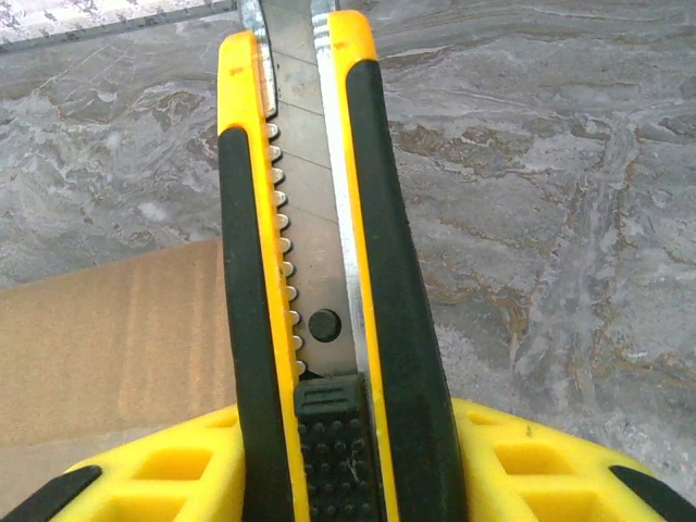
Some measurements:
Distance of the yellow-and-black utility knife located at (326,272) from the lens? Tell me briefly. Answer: 75mm, roughly.
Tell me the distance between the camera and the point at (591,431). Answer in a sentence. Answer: It's about 220mm away.
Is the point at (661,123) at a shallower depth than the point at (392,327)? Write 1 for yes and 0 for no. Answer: 0
